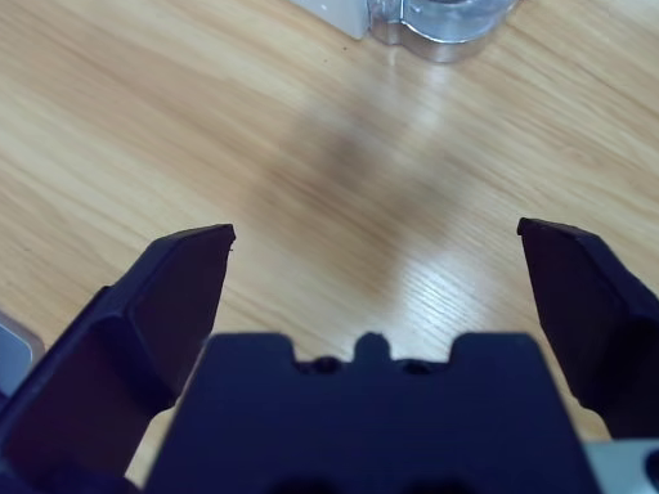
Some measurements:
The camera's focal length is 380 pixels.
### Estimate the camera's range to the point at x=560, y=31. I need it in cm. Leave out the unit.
21.0

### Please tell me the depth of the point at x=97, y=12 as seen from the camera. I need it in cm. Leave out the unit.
25.4

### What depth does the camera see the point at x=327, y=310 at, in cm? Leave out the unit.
24.2

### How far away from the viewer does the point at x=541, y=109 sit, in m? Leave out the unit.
0.214

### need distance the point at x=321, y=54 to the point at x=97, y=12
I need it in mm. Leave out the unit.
146

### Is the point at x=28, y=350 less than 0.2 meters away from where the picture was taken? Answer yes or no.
No.

